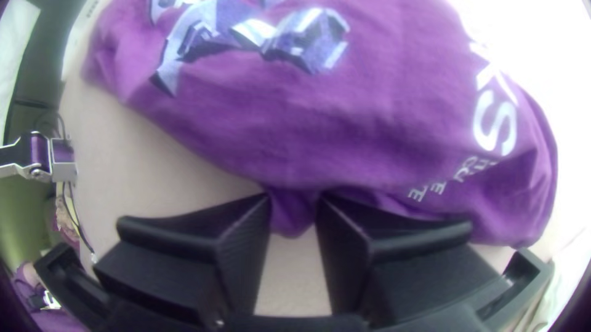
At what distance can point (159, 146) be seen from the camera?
162mm

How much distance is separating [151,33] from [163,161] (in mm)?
114

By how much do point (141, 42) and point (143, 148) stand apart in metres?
0.10

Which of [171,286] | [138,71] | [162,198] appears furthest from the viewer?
[162,198]

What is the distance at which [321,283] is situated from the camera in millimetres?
126

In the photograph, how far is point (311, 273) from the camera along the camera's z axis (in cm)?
12.9

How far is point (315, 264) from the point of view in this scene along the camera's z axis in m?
0.13

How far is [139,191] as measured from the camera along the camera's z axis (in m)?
0.17

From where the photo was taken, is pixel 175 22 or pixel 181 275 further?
pixel 175 22

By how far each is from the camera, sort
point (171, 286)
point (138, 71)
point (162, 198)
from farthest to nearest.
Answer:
point (162, 198), point (138, 71), point (171, 286)

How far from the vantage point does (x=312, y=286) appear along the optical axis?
0.13 meters

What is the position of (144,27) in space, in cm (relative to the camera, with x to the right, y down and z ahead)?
(-13.5, -10.1, 13.2)

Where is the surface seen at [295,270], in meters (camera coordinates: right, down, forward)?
(-0.001, 0.093, 0.131)

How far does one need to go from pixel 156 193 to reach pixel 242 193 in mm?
97

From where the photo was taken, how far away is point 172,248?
36mm

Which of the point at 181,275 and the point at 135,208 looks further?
the point at 135,208

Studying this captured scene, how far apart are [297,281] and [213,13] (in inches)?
7.99

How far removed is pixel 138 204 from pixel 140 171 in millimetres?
39

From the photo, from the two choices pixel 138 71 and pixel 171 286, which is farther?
pixel 138 71

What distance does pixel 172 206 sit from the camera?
6.19 inches

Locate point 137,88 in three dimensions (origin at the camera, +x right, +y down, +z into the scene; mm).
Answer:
(-111, -37, 114)

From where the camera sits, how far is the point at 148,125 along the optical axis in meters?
0.17

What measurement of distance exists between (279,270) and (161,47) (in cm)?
19.1
